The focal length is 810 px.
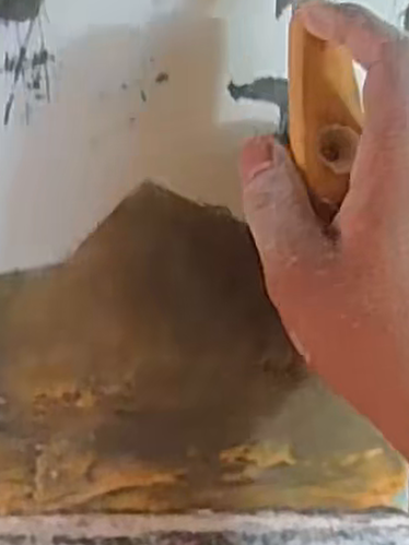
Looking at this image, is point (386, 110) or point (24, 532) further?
point (24, 532)

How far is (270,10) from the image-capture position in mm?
329

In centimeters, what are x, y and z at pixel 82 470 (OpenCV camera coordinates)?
(-5.1, 8.2, 33.8)

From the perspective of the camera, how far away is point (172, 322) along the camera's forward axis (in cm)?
33.6

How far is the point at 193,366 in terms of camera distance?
34.1 centimetres

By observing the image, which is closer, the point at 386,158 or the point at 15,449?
the point at 386,158

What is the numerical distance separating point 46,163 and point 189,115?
2.40 inches

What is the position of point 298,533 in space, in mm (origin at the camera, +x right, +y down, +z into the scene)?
(41, 115, 364)

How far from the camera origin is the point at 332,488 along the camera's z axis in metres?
0.36

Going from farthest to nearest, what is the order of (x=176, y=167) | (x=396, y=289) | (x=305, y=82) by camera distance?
(x=176, y=167)
(x=305, y=82)
(x=396, y=289)

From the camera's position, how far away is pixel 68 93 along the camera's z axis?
31.8cm

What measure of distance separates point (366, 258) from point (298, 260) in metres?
0.02

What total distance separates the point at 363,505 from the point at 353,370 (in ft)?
0.38

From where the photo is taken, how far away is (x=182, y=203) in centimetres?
33.0

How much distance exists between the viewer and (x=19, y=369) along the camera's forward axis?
12.85 inches

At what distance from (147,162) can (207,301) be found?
63 millimetres

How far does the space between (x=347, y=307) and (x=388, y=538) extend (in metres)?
0.15

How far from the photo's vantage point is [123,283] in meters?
0.33

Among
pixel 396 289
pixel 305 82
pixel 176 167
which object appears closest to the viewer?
pixel 396 289

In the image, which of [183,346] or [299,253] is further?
[183,346]

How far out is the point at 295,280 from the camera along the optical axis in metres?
0.28

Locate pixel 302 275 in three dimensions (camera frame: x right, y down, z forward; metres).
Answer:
(0.033, 0.001, 0.277)

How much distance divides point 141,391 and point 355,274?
0.372 ft
